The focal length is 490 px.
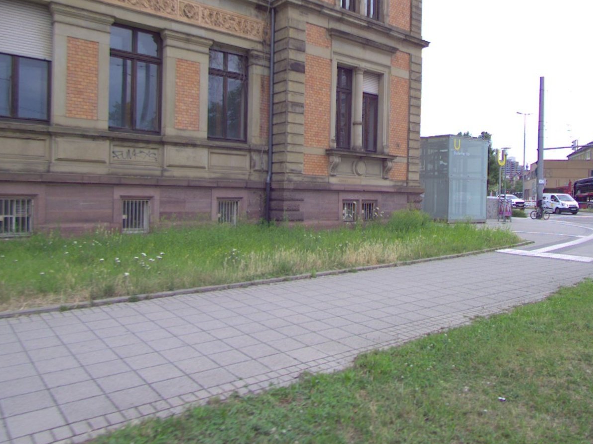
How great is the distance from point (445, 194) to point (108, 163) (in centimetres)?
1679

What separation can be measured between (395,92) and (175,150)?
799cm

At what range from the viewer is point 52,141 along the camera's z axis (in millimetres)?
10932

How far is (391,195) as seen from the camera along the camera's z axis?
16619 mm

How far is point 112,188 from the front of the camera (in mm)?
11754

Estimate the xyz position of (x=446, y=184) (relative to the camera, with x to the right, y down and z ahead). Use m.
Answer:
(7.27, -1.78, 23.71)

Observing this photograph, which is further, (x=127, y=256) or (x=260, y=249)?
(x=260, y=249)

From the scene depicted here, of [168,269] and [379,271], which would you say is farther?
[379,271]

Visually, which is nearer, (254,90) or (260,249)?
(260,249)

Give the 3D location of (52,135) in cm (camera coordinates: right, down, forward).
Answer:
(-540, -186, 1094)

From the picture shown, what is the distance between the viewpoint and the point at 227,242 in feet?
30.5

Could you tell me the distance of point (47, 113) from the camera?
1113cm

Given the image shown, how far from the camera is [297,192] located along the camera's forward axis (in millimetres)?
14099

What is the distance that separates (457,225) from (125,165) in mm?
8730

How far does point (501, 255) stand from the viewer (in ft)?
35.0

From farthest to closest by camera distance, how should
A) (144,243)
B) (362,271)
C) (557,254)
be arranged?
(557,254), (144,243), (362,271)

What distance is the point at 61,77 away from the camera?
1098 cm

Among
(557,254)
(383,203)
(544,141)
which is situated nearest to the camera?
(557,254)

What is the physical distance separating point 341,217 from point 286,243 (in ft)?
17.2

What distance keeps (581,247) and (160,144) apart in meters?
11.4

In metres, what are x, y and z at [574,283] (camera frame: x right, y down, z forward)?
(4.15, 0.88, 7.35)

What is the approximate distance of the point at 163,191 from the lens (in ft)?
41.1

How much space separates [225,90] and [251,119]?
126 inches
